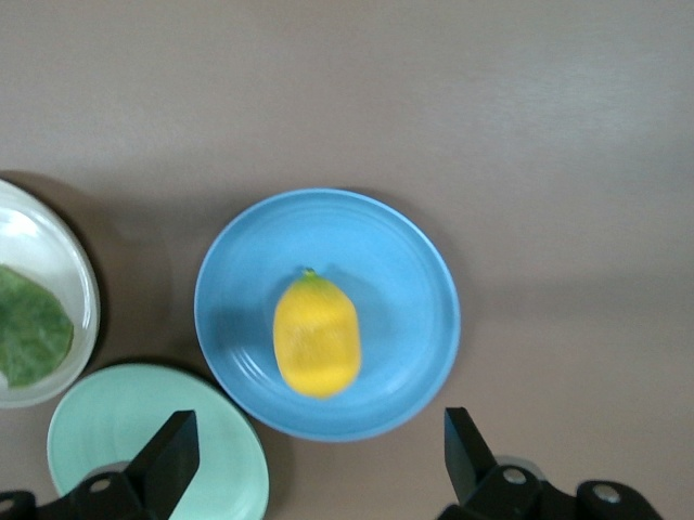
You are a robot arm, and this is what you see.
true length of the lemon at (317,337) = 3.5 in
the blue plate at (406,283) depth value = 12.3 in
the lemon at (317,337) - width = 2.3 in
